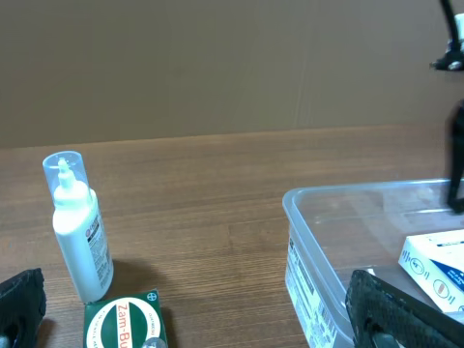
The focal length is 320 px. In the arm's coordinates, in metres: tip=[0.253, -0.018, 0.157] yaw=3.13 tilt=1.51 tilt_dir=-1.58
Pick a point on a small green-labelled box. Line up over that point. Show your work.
Small green-labelled box: at (123, 324)
Spot straight below the gripper: below the picture
Error right in the picture ≈ -0.061 m
Error up in the picture ≈ 0.086 m
Picture right, in the arm's axes = (cos(yaw), sin(yaw)) = (cos(3.13), sin(3.13)) = (-1.000, 0.012)
Picture up, in the arm's axes = (-sin(yaw), cos(yaw)) = (-0.012, -1.000)
Move = error right × picture right + error up × picture up = -0.061 × (-1.000, 0.012) + 0.086 × (-0.012, -1.000) = (0.060, -0.087) m
New position = tip + move = (0.253, -0.018) + (0.060, -0.087) = (0.313, -0.105) m
Length of the move = √(0.060² + (-0.087)²) = 0.106 m
Already lined up (within 0.02 m)? 0.106 ≥ 0.02, so no
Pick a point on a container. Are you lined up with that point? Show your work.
Container: at (353, 220)
Spot straight below the gripper: below the picture
Error right in the picture ≈ 0.141 m
Error up in the picture ≈ 0.166 m
Picture right, in the arm's axes = (cos(yaw), sin(yaw)) = (cos(3.13), sin(3.13)) = (-1.000, 0.012)
Picture up, in the arm's axes = (-sin(yaw), cos(yaw)) = (-0.012, -1.000)
Move = error right × picture right + error up × picture up = 0.141 × (-1.000, 0.012) + 0.166 × (-0.012, -1.000) = (-0.143, -0.164) m
New position = tip + move = (0.253, -0.018) + (-0.143, -0.164) = (0.110, -0.182) m
Length of the move = √((-0.143)² + (-0.164)²) = 0.218 m
Lined up (within 0.02 m)? 0.218 ≥ 0.02, so no
